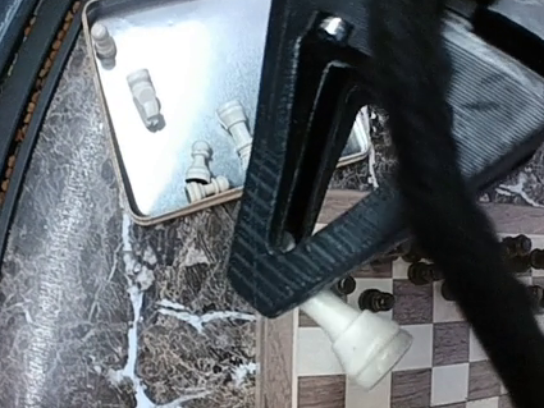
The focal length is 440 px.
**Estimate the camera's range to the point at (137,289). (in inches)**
10.3 inches.

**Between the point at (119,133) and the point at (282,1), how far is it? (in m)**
0.211 metres.

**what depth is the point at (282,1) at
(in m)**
0.090 metres.

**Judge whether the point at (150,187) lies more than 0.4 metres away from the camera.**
Nope.

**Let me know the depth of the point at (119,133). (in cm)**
27.5 centimetres.

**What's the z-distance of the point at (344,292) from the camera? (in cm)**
25.9 centimetres.

